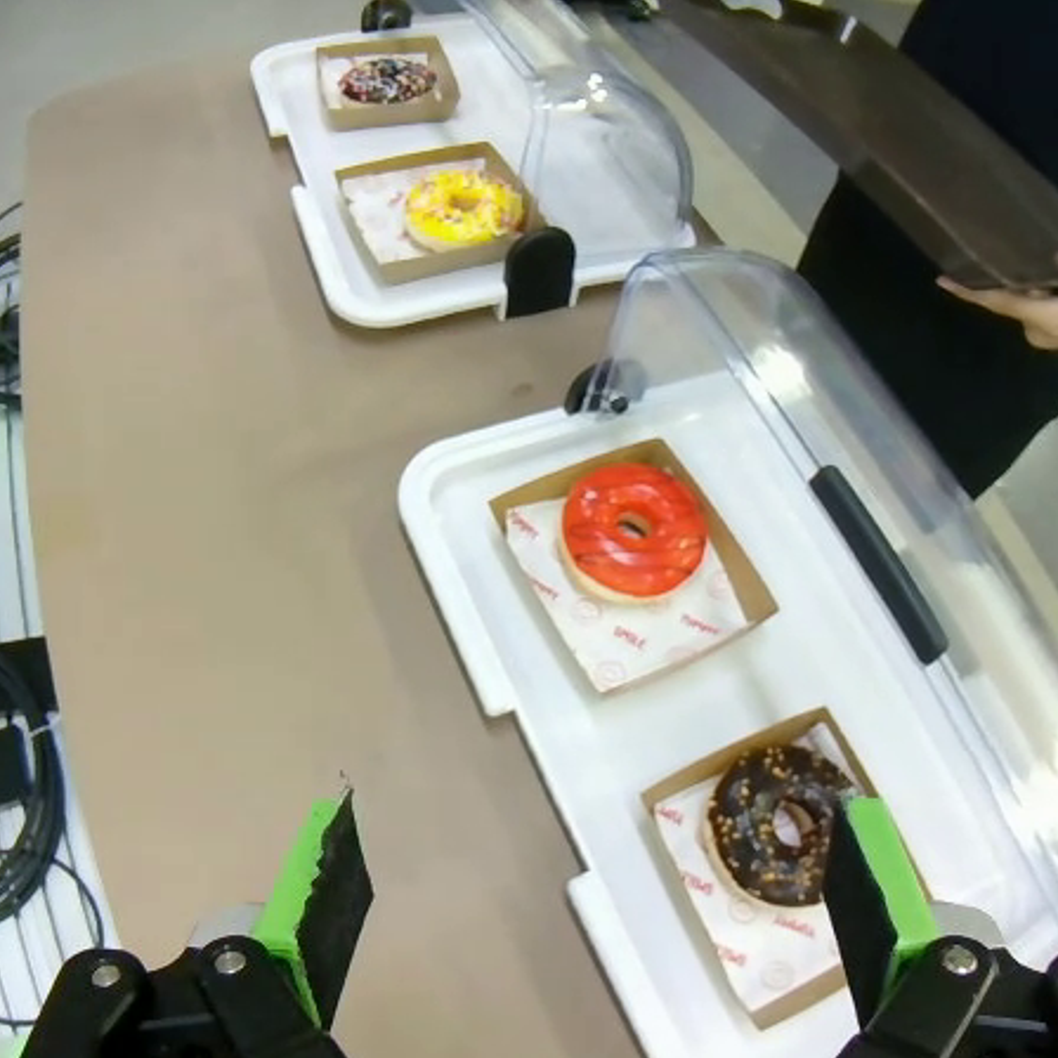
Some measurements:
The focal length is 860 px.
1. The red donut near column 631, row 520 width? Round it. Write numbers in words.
nine centimetres
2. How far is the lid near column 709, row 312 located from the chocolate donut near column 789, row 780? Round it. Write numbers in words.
twenty-five centimetres
